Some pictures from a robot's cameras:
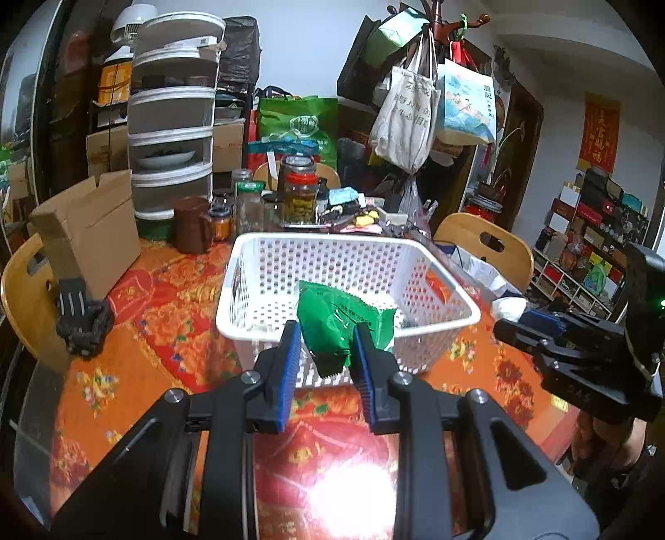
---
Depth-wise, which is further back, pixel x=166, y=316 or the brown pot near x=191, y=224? the brown pot near x=191, y=224
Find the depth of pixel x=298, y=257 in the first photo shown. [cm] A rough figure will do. 42 cm
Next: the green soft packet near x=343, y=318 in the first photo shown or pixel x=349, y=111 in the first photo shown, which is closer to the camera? the green soft packet near x=343, y=318 in the first photo shown
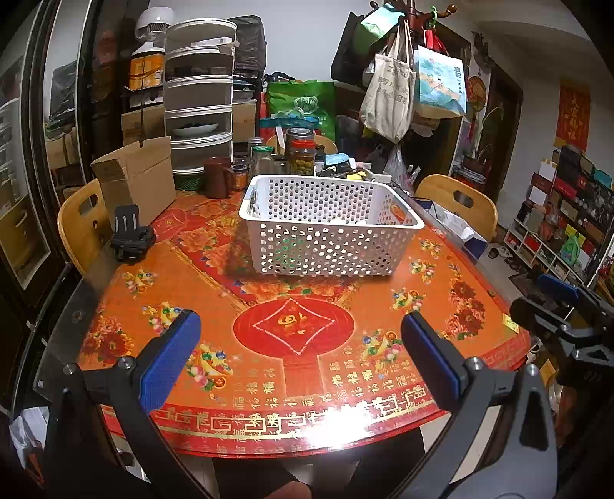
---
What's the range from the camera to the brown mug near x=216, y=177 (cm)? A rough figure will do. 63 cm
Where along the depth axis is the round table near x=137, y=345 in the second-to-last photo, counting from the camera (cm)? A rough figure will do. 30 cm
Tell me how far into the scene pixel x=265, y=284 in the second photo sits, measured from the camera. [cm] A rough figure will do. 41 cm
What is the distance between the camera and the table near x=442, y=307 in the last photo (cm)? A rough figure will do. 39 cm
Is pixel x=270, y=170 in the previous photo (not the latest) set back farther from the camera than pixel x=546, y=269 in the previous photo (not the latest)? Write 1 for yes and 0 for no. 0
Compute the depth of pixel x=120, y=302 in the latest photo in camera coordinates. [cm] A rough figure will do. 32 cm
